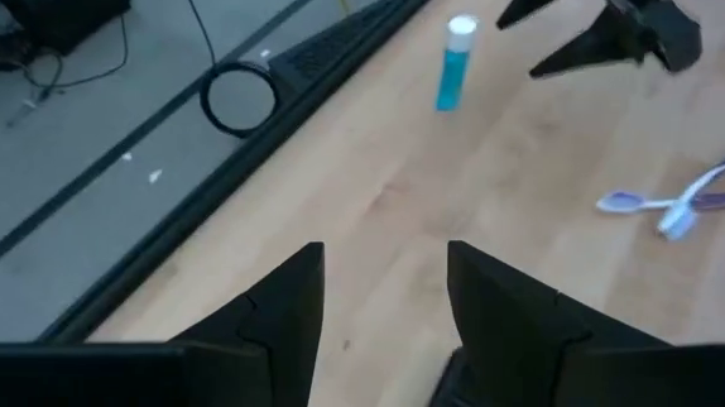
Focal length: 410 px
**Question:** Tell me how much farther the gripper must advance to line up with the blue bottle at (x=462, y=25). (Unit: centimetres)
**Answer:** 27.0

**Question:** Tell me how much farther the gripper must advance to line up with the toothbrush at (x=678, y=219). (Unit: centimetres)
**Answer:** 18.4

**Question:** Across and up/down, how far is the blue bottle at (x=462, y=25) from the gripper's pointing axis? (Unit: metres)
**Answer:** right 0.088, then up 0.063

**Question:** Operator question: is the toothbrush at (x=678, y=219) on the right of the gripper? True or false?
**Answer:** True.

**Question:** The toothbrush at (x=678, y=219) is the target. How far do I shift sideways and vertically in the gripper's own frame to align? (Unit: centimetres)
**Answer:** right 24.3, then down 7.5

